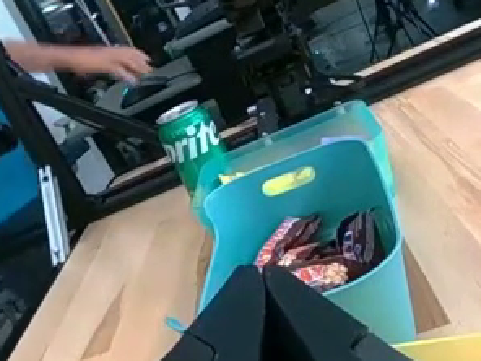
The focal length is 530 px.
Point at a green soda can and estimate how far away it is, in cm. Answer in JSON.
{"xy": [190, 137], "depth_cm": 60.0}
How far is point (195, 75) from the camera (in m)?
1.203
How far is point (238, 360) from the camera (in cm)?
6.6
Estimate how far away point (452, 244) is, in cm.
38.7
